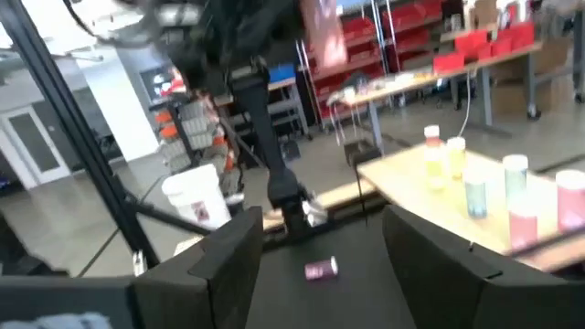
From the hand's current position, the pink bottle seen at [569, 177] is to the right.
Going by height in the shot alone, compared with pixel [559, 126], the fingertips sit lower.
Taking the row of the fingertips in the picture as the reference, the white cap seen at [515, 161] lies above it.
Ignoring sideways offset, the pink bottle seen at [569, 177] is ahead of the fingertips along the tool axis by 0.201 m.
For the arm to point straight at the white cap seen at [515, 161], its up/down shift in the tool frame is 0.073 m down.
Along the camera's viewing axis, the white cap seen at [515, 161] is 0.383 m out.
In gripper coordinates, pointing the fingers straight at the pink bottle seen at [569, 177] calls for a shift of 0.292 m to the right and 0.069 m down.
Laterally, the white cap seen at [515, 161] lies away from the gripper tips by 0.279 m to the right.
